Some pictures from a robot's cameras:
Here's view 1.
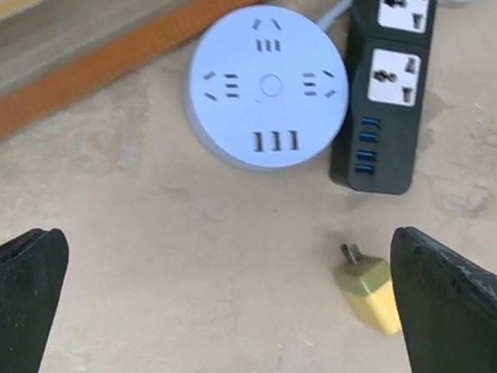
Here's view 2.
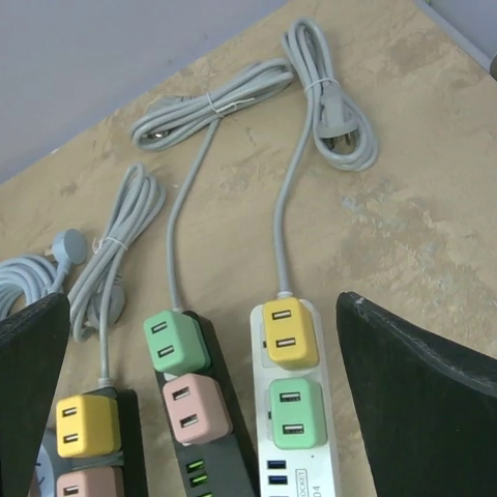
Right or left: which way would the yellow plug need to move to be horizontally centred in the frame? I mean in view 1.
Left.
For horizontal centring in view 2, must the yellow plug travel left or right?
Right.
